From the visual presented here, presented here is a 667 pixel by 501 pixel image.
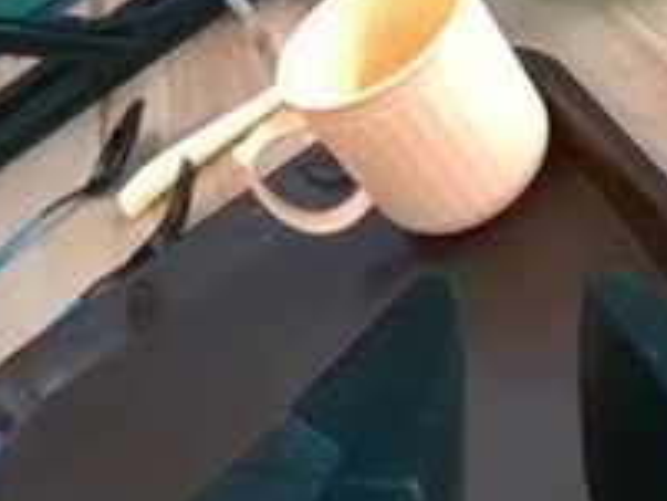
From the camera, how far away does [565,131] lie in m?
0.443

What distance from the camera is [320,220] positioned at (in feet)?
1.529

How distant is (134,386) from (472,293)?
0.173m

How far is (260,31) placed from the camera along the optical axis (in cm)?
67.3

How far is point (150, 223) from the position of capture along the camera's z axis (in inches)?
23.48

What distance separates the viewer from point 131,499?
46.4cm

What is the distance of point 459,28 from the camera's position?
0.388 meters

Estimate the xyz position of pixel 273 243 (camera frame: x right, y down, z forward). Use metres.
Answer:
(-0.027, -0.004, 0.517)

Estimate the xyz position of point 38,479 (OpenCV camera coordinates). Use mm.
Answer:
(-131, 101, 507)

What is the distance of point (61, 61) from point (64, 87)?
2.9cm

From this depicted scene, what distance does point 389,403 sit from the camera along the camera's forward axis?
0.250 feet

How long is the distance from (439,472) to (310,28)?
38.6 cm

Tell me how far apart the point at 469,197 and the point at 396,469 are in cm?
36.1

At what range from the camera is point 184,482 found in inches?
17.77

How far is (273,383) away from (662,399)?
388 millimetres

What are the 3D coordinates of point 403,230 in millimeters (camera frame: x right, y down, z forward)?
(31, -10, 471)

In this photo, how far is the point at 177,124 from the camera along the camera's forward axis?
655 millimetres

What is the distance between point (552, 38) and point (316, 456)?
1.512 feet
